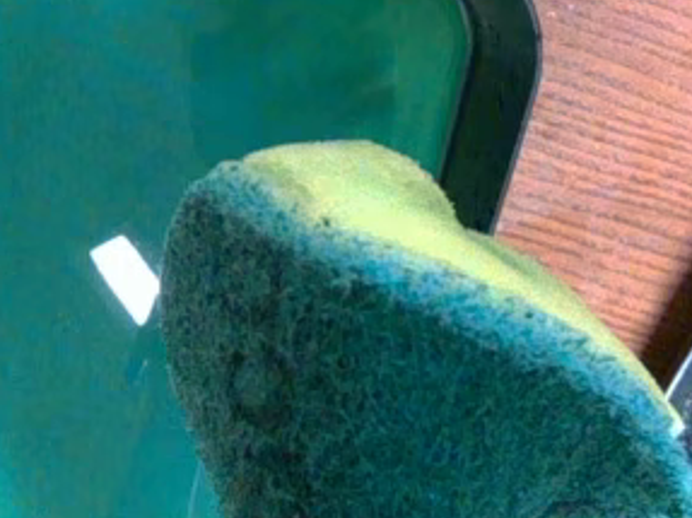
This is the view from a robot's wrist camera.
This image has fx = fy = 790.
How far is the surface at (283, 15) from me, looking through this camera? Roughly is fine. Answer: 195mm.
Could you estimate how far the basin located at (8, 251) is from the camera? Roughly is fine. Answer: 211mm.
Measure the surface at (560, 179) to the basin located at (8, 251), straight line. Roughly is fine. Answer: 152mm.
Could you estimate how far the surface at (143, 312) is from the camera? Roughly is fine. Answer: 221mm.
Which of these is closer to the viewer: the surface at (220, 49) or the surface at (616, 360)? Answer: The surface at (616, 360).
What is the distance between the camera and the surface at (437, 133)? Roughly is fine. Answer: 208mm.
